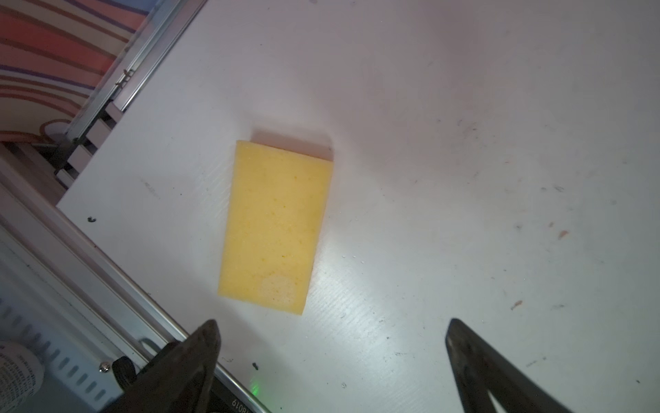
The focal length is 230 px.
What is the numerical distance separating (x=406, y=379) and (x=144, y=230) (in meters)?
0.26

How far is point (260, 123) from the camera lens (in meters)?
0.18

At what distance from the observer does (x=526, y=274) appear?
18.8 centimetres

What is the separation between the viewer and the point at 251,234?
0.17m

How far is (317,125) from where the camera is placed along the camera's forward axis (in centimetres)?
17.5

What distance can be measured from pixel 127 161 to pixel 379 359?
265mm

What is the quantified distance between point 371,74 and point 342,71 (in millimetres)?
21

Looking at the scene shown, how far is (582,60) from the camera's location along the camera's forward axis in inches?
6.29

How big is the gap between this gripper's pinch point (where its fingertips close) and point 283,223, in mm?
89

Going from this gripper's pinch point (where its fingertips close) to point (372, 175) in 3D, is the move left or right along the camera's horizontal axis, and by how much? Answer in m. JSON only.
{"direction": "right", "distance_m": 0.032}

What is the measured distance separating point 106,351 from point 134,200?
0.456 feet

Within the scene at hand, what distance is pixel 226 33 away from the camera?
166 millimetres

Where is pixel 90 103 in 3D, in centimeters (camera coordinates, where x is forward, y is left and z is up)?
(19.8, 20.7, 8.0)

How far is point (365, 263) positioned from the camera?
192mm

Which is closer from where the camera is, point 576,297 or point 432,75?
point 432,75

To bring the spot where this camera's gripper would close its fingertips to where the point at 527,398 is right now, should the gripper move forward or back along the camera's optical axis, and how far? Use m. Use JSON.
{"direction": "back", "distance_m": 0.036}

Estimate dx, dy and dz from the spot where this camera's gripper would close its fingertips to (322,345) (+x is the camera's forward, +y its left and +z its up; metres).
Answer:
(0.112, 0.008, -0.069)

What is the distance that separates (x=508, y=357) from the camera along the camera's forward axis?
0.20 metres

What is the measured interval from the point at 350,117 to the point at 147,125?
15.9 cm

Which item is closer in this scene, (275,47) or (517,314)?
(275,47)

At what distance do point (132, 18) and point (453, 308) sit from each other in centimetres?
34.1

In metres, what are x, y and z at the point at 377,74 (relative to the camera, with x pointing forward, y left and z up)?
(0.167, -0.033, 0.087)

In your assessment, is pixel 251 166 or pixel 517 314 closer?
pixel 251 166

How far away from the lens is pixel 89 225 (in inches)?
7.75

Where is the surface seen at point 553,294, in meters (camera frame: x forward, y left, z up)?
(0.189, -0.183, -0.071)
